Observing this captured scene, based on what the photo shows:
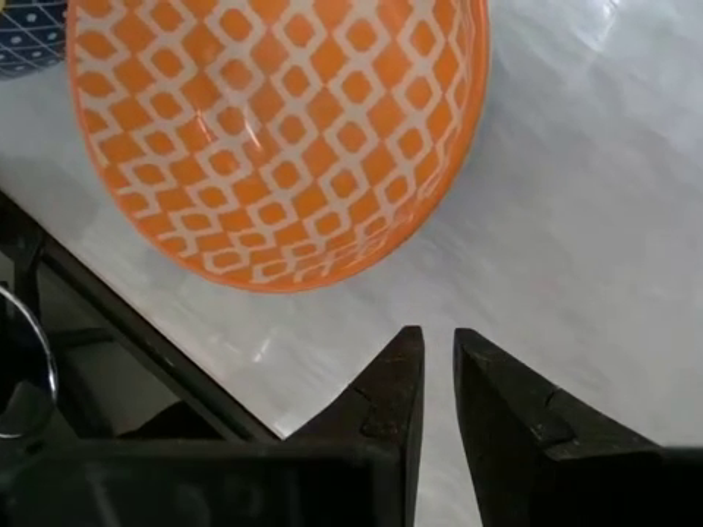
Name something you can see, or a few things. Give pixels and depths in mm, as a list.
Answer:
- orange lattice bowl [280, 132]: 179 mm

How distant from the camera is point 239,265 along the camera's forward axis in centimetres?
14.5

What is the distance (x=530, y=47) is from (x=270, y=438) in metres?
0.193

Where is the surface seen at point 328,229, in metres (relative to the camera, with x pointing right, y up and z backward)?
(-0.007, 0.012, -0.166)

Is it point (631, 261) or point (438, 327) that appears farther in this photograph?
point (438, 327)

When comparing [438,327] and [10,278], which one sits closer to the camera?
[438,327]

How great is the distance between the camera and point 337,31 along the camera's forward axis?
0.163 metres

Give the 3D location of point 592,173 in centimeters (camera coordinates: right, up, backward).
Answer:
(7.9, 2.9, -15.1)

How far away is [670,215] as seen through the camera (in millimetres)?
145

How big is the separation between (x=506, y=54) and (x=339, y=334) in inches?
4.77

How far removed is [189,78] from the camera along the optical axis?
0.173m

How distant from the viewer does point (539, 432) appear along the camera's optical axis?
6.0 centimetres

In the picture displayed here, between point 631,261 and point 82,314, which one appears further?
point 82,314

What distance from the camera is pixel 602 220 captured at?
0.501 feet

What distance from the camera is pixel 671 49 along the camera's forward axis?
13.5cm

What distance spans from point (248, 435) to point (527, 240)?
6.08 inches

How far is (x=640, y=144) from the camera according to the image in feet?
0.471

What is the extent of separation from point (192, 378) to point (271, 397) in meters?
0.041
